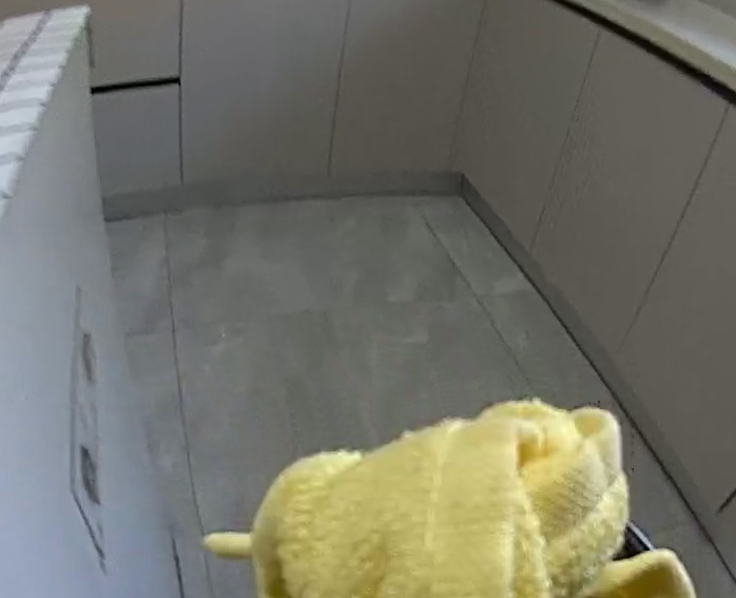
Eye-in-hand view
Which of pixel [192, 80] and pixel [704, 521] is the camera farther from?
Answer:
Looking at pixel [192, 80] and pixel [704, 521], the one further back is pixel [192, 80].
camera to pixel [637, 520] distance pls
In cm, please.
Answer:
The distance between the camera and pixel [637, 520] comes out to 116.5 centimeters.
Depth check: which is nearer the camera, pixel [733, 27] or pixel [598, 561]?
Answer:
Out of pixel [733, 27] and pixel [598, 561], closest to the camera is pixel [598, 561].
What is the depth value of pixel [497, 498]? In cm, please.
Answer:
Pixel [497, 498] has a depth from the camera of 8.3 centimeters.
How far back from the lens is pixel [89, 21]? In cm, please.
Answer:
In this image, the depth of pixel [89, 21] is roughly 50.3 centimeters.
